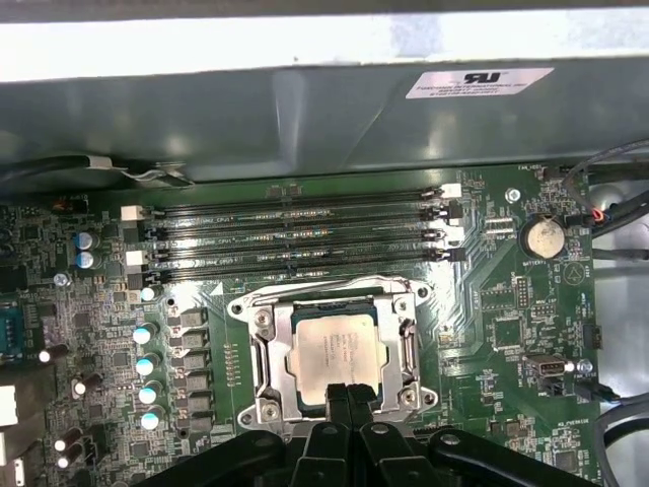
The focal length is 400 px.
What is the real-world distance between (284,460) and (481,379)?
14.5 centimetres

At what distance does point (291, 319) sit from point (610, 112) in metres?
0.150

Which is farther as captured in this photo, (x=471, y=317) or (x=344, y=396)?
(x=471, y=317)

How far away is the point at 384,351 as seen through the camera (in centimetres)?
20.1

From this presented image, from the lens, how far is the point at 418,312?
0.681 feet

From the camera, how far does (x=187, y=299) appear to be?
0.649ft

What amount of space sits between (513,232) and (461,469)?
0.468 feet

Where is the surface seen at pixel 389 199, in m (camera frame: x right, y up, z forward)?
(0.034, 0.024, 0.203)

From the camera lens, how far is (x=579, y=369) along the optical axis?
0.216 metres

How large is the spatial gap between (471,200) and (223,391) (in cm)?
15.9

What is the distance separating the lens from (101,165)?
151 mm

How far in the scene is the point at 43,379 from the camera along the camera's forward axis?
0.185 m

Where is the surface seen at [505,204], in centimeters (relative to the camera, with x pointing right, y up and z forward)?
(9.6, 2.3, 21.0)

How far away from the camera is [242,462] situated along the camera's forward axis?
9.6 cm

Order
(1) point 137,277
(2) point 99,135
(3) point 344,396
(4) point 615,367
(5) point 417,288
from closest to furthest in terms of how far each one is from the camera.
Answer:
(2) point 99,135 → (3) point 344,396 → (1) point 137,277 → (5) point 417,288 → (4) point 615,367

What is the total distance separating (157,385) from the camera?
196mm

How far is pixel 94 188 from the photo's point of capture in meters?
0.190

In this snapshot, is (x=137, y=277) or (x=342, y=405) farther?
(x=137, y=277)

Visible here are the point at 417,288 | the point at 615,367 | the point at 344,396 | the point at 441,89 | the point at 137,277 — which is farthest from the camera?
the point at 615,367

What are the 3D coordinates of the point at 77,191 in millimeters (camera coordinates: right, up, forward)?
(-117, 27, 191)

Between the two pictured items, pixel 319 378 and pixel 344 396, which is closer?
pixel 344 396

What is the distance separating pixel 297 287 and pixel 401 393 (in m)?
0.074

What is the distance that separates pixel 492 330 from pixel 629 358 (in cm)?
9.5
